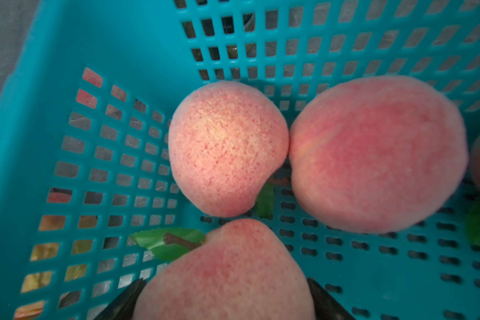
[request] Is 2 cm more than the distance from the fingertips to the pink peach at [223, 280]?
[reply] no
